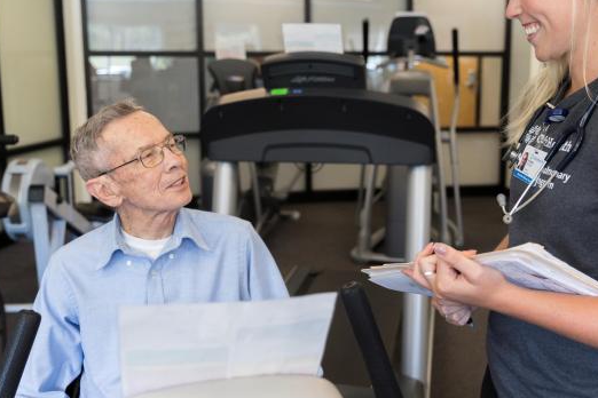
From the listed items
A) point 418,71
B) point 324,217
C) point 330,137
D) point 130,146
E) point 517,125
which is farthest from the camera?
point 324,217

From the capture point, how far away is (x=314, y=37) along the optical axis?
289 cm

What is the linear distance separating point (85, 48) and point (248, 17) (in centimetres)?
151

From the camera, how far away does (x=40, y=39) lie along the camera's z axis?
6120 mm

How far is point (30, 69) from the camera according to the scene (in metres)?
5.96

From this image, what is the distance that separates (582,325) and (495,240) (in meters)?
4.83

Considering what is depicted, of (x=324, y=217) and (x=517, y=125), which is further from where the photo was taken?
(x=324, y=217)

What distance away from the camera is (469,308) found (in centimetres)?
123

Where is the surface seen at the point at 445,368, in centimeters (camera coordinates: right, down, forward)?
(69, 80, 336)

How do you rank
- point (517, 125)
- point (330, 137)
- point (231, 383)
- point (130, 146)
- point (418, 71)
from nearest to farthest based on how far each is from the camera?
point (231, 383) → point (517, 125) → point (130, 146) → point (330, 137) → point (418, 71)

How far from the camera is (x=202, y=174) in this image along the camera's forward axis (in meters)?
5.62

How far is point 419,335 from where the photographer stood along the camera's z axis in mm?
2418

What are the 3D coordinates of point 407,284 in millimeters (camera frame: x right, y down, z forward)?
(174, 137, 1138)

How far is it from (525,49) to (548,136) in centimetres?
605

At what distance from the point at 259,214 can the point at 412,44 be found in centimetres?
181

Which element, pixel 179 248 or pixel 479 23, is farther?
pixel 479 23

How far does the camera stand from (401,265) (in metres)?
1.05

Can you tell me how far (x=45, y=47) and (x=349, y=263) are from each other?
326cm

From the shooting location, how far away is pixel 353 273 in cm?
380

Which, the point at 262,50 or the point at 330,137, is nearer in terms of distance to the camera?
the point at 330,137

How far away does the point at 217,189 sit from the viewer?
2.40 m

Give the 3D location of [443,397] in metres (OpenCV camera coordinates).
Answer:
(0.63, 0.86, 3.07)

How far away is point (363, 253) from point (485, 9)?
3.26 m
